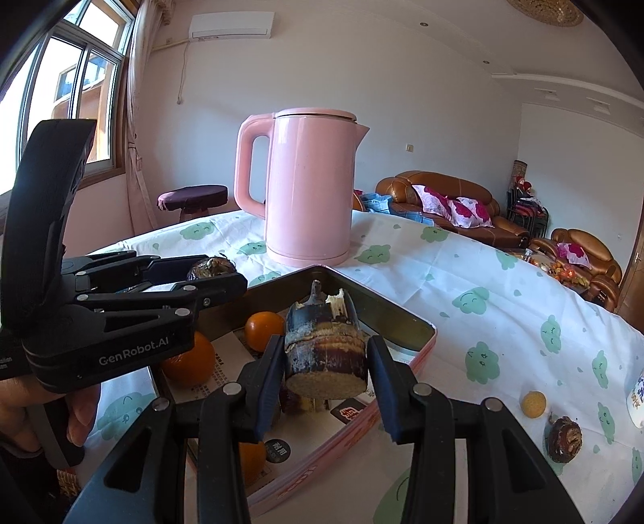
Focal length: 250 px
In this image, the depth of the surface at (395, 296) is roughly 12.1in.
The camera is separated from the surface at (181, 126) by 67.0in.
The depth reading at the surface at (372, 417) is 5.4in.
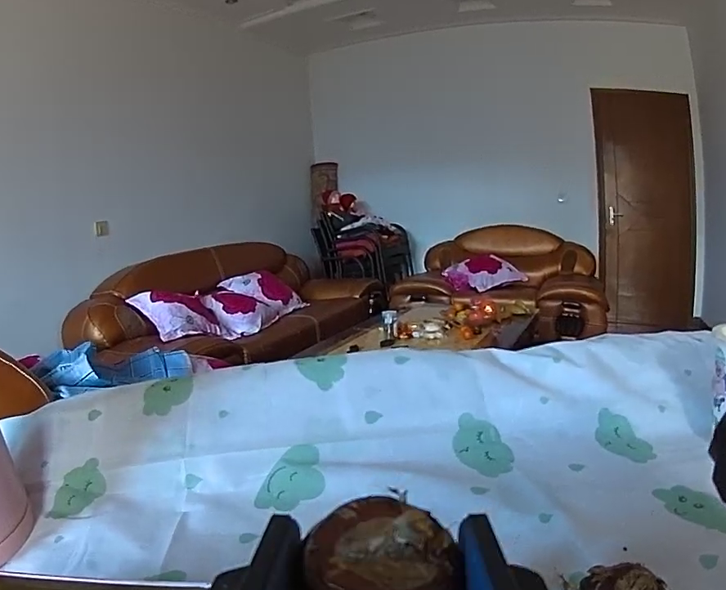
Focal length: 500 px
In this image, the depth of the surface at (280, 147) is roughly 169.2in.
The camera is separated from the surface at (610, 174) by 149.6in.
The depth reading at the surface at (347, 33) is 166.5in.
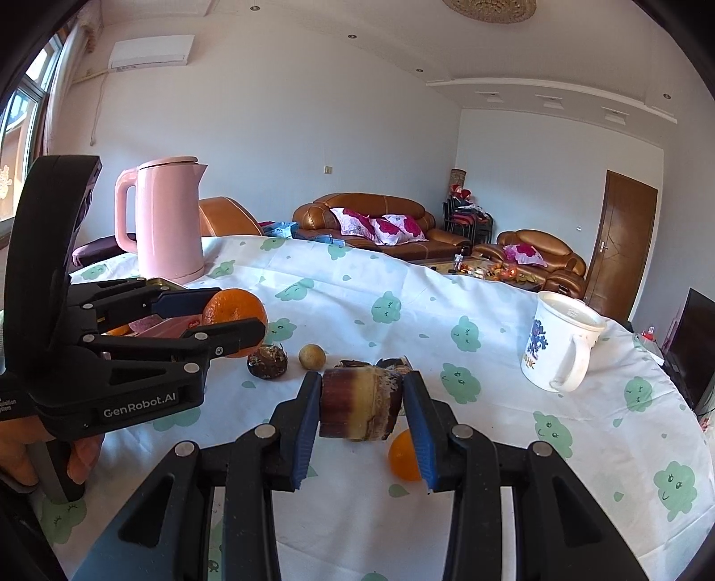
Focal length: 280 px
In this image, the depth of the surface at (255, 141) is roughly 84.4in.
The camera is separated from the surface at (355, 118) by 105.6in.
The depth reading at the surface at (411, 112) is 122.7in.
